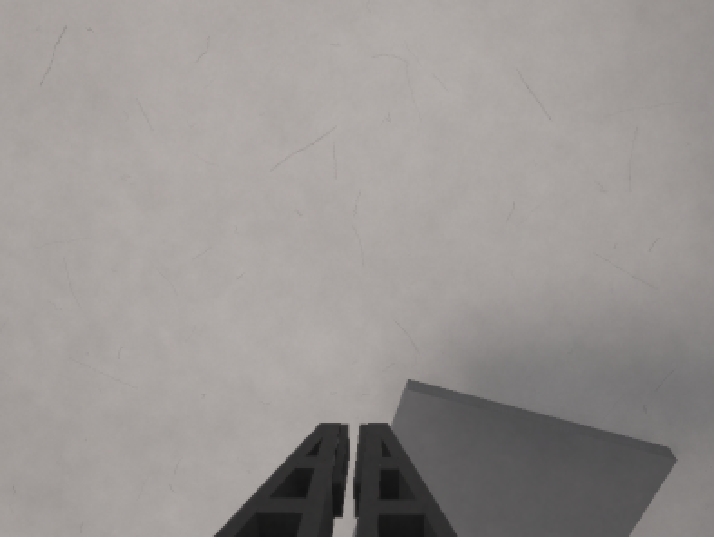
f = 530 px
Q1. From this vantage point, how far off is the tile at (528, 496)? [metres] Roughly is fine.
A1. About 0.20 m from the camera.

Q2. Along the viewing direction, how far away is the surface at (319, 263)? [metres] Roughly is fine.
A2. About 0.18 m from the camera.

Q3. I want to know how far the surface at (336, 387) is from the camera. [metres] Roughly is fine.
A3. Around 0.20 m.

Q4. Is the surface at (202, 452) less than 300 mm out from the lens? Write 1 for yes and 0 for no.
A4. 1

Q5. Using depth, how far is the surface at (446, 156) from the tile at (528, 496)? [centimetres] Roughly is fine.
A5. I get 13 cm.

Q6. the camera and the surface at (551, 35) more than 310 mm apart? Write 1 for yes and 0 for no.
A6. 0

